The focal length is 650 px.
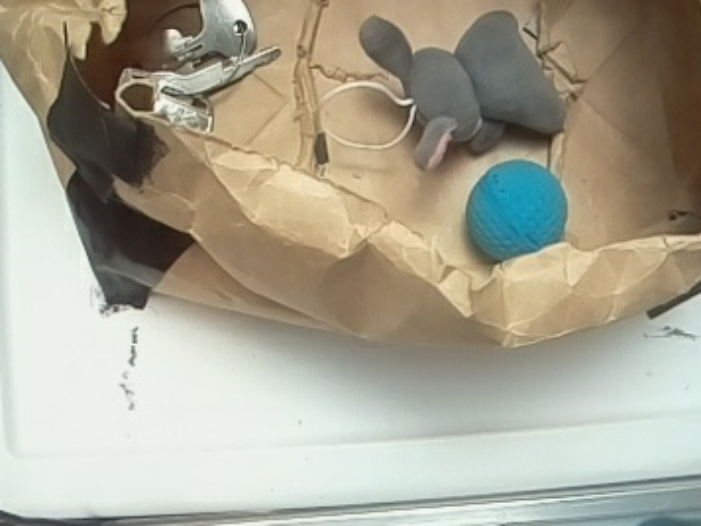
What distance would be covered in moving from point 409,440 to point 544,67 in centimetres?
17.7

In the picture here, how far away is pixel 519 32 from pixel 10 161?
0.24 m

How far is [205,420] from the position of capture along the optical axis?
277 millimetres

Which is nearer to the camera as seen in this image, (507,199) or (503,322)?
(503,322)

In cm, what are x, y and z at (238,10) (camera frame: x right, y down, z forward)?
(-5.0, -11.2, 29.9)

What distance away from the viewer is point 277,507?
0.883 feet

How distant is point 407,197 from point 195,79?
0.11m

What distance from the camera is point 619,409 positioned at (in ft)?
0.90

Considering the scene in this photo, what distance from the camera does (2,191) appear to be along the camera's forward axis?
0.30 meters

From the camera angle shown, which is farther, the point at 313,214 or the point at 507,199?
the point at 507,199

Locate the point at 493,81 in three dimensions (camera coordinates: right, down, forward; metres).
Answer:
(0.058, -0.073, 0.271)

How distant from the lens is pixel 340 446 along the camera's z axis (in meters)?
0.27

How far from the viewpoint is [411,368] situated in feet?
0.92

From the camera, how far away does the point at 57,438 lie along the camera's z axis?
0.910ft

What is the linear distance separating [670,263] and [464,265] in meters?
0.12

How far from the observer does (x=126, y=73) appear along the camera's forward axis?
0.904 ft

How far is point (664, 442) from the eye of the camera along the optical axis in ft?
0.89

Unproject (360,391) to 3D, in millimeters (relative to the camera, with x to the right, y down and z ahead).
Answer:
(4, 55, 279)

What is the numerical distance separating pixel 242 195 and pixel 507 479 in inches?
6.72

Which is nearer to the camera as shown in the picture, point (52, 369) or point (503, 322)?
point (503, 322)

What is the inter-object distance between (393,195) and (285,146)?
52 millimetres
